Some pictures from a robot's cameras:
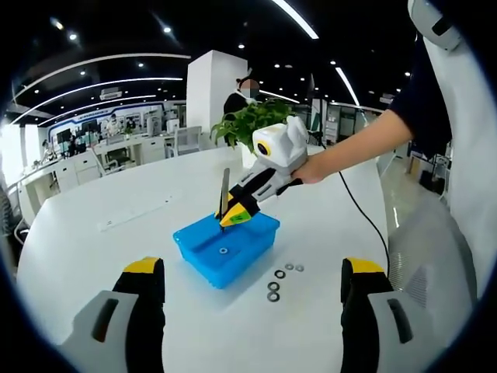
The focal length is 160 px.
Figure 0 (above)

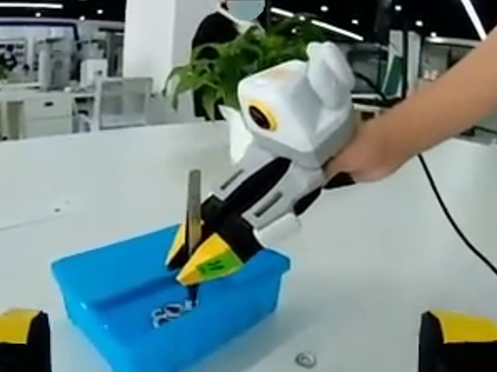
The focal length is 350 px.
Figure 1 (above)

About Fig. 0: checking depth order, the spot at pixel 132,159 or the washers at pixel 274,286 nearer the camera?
The washers at pixel 274,286.
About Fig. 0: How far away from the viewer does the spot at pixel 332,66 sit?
About 2.90 m.
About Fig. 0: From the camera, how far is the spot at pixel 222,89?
Approximately 2.91 m.
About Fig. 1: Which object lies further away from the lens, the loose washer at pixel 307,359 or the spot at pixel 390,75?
The spot at pixel 390,75.
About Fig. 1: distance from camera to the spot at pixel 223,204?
0.28 m, roughly.
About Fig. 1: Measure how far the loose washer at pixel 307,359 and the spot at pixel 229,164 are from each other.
They're about 0.58 m apart.
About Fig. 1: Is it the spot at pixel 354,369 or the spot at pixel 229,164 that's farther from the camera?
The spot at pixel 229,164.
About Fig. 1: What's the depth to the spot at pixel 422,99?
0.26 m or so.
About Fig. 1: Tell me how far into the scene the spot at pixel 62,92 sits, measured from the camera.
Somewhere near 2.35 m.
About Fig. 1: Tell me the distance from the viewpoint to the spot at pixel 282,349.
Around 0.26 m.
